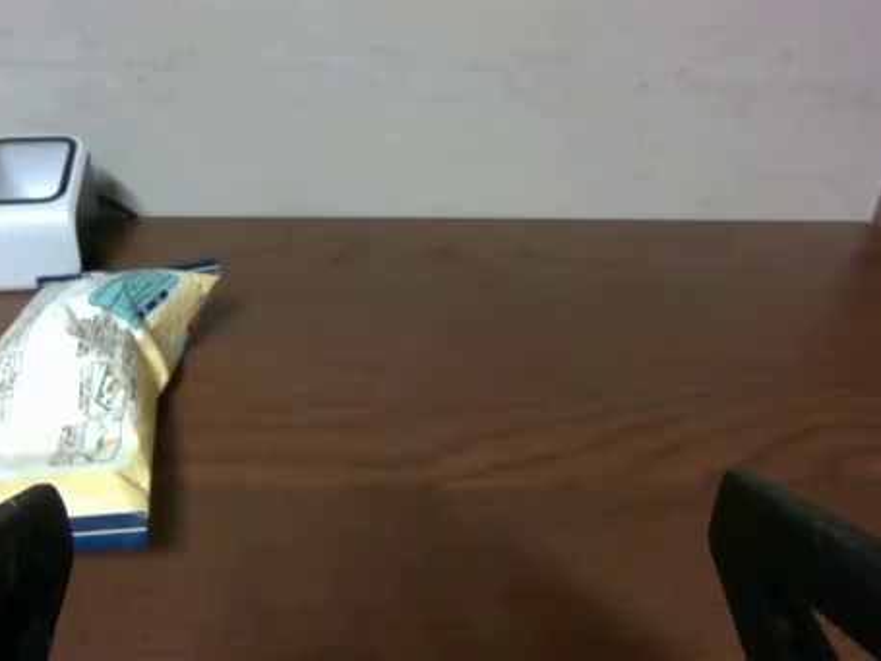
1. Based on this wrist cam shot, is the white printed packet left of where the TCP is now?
Yes.
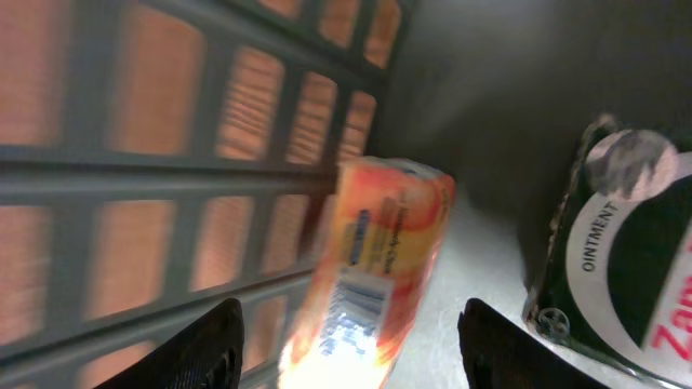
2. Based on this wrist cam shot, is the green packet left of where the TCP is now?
No.
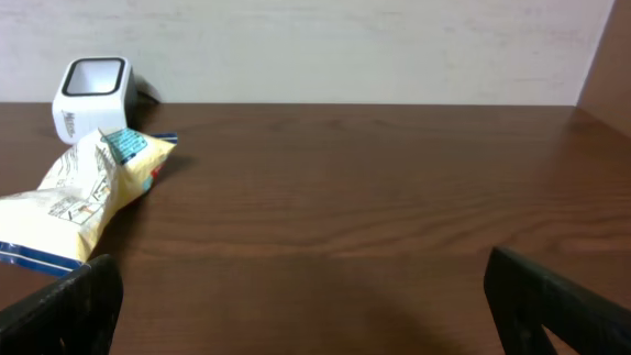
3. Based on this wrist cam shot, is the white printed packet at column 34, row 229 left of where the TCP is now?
Yes.
